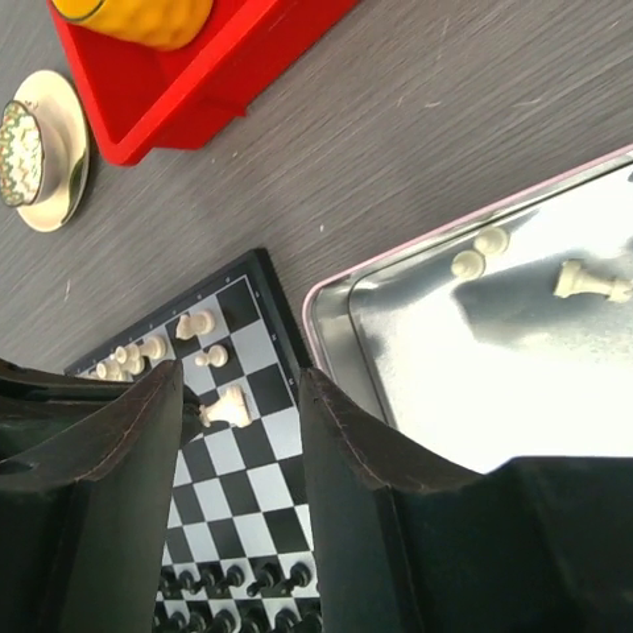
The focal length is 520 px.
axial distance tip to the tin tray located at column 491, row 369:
7.3 centimetres
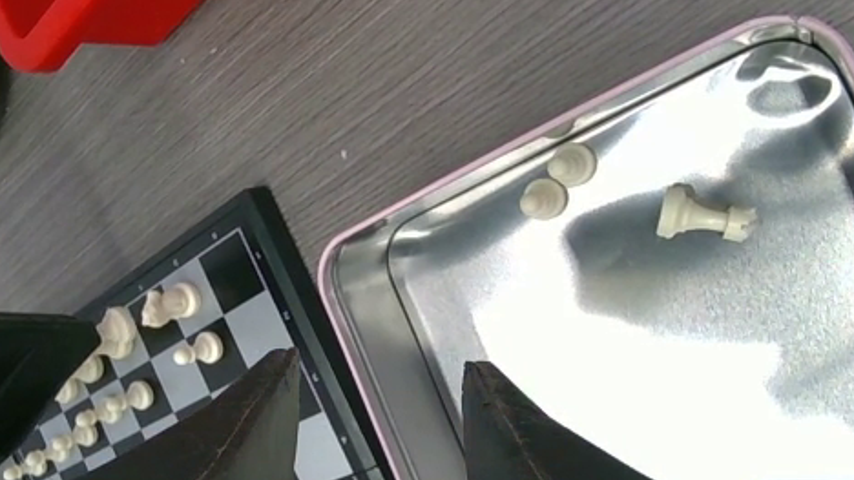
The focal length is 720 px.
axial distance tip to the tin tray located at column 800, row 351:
5.6 centimetres
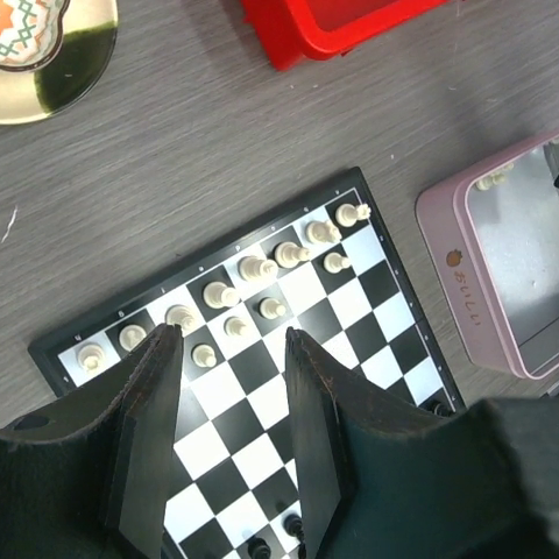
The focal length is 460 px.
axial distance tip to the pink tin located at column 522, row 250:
22.6 centimetres
